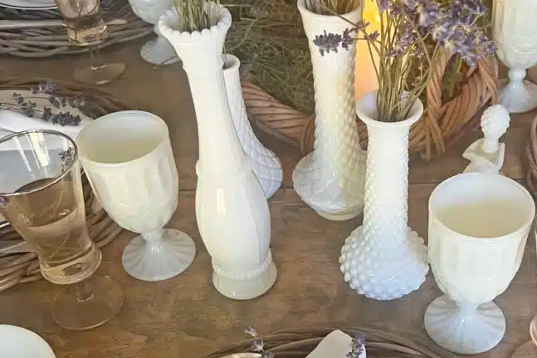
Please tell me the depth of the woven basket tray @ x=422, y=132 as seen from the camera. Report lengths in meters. 1.054 meters.
